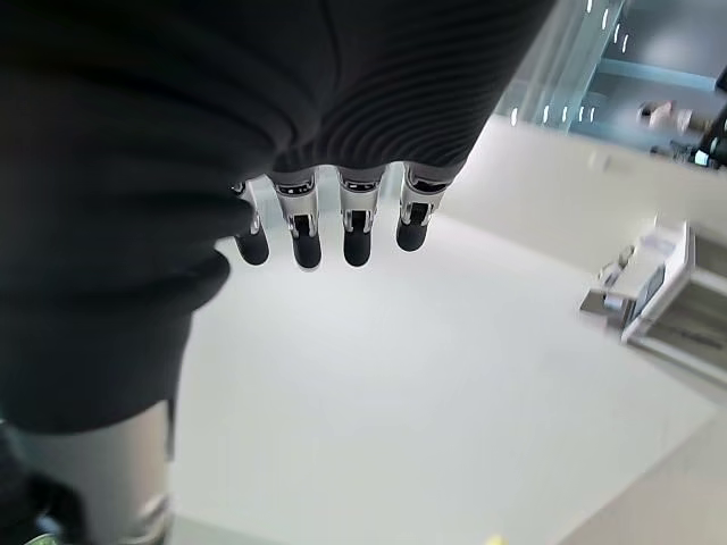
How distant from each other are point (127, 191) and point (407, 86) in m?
0.04

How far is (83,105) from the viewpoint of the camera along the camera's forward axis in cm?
3.3

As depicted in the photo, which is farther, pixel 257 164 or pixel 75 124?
pixel 257 164

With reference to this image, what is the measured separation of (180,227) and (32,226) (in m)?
0.01

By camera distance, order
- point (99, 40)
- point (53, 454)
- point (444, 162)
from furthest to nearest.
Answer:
point (444, 162) > point (53, 454) > point (99, 40)

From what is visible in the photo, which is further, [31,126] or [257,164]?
[257,164]

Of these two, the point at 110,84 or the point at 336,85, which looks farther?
the point at 336,85

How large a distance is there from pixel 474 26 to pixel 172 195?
1.66 inches

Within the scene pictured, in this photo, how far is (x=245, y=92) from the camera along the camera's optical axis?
0.04 m

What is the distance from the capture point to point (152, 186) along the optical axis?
0.04m

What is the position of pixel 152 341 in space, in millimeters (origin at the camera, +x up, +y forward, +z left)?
(-7, 50, 27)

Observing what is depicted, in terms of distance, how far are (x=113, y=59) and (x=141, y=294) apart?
0.03 m

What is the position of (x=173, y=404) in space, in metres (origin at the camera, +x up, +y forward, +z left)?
(-0.021, 0.064, 0.031)

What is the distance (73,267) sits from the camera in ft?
0.13

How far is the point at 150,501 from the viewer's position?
2.44 inches

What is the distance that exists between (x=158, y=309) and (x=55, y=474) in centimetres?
3.1

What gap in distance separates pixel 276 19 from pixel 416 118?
32 millimetres

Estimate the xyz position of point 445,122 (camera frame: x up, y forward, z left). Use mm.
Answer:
(31, 65, -18)

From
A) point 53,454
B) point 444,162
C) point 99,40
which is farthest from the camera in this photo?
point 444,162

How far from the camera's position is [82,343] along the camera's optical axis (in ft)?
0.14

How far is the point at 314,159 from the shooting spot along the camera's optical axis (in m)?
0.08

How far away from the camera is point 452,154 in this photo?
0.08 meters

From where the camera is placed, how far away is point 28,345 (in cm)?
4.3
